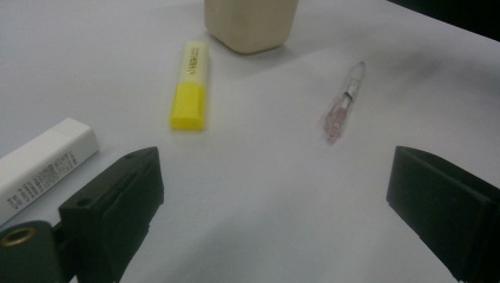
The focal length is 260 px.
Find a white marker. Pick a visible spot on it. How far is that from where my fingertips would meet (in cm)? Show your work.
Where the fingertips would meet: pixel (272, 158), depth ≈ 11.4 cm
White marker: pixel (41, 165), depth ≈ 13.0 cm
Forward = object depth - fingertip depth = 13.0 - 11.4 = 1.6 cm
Right of the fingertips ≈ -11.6 cm
Down from the fingertips ≈ 0.5 cm
Total distance = √(forward² + right² + down²) = √(1.6² + (-11.6)² + 0.5²) = 11.7 cm
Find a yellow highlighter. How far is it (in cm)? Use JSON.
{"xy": [190, 86], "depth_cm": 20.3}
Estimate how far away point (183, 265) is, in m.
0.12
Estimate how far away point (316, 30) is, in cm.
35.9
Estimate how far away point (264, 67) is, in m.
0.27
